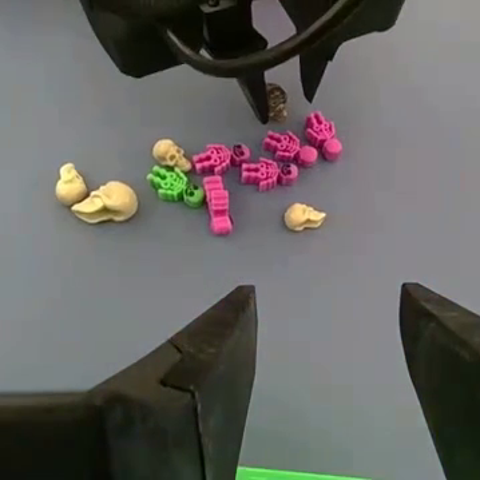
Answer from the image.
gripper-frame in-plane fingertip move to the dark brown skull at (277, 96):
left 0.016 meters and up 0.043 meters
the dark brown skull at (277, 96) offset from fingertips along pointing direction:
0.203 meters
